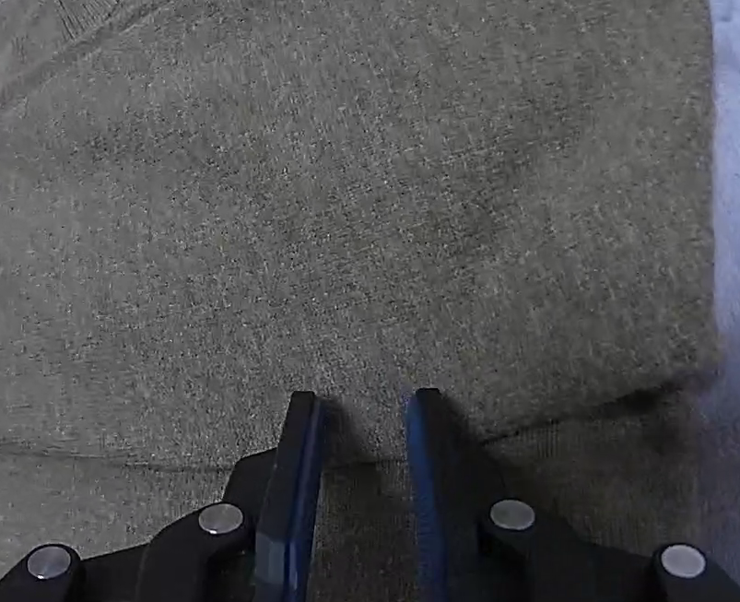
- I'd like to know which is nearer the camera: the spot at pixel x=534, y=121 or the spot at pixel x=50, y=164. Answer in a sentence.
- Pretty sure it's the spot at pixel x=534, y=121.
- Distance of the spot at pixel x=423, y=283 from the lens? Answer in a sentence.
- It's 11.8 centimeters away.
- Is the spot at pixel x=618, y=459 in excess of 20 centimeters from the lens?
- no
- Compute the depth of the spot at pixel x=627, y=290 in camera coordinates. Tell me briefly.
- Approximately 10.2 centimeters.
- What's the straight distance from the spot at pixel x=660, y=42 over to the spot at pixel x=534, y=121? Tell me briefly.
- Around 3.8 centimeters.
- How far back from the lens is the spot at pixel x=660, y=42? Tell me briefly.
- 10.8 centimeters from the camera.
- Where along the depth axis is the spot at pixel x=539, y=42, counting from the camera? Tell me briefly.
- Looks like 11.8 centimeters.
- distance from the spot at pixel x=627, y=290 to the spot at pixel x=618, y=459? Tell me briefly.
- Estimated: 3.3 centimeters.
